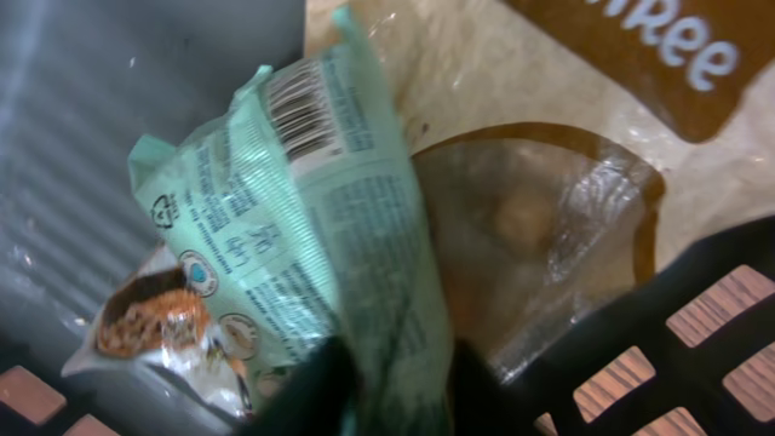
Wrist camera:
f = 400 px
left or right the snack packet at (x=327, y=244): left
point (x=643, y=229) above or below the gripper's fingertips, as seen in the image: above
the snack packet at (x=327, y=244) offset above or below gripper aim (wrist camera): up: 3.3 centimetres
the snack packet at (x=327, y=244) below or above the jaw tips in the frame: above
